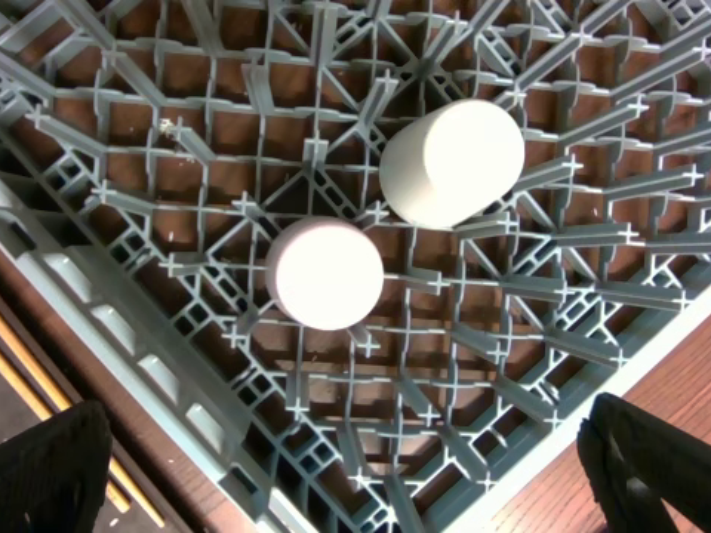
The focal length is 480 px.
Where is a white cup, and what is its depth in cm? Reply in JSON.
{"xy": [452, 157], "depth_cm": 25.8}
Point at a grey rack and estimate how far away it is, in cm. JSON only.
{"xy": [328, 464], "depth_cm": 35.0}
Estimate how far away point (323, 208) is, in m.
0.346
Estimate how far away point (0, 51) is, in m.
0.274
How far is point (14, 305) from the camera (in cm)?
34.5
